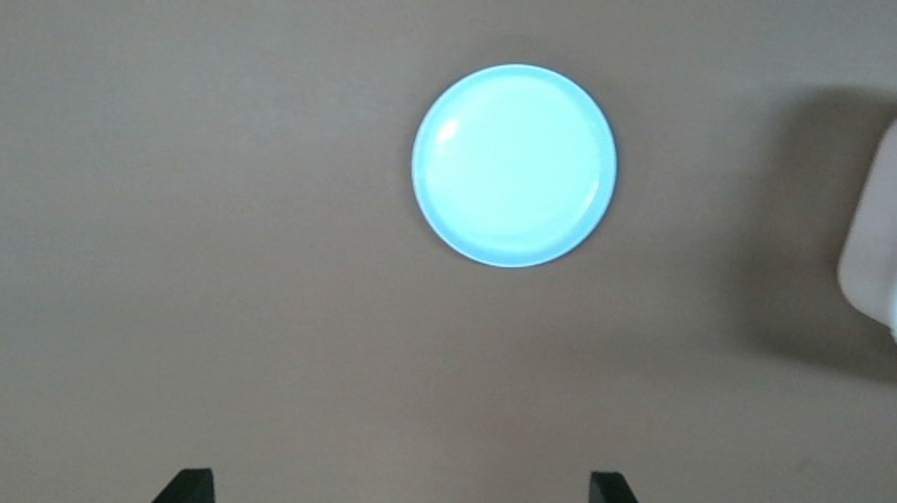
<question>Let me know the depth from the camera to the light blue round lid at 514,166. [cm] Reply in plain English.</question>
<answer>Judging by eye, the light blue round lid at 514,166 is 59.7 cm from the camera.</answer>
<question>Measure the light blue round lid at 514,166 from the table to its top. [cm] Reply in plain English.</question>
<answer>The light blue round lid at 514,166 stands 1.6 cm high.</answer>
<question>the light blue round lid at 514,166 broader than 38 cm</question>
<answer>No.</answer>
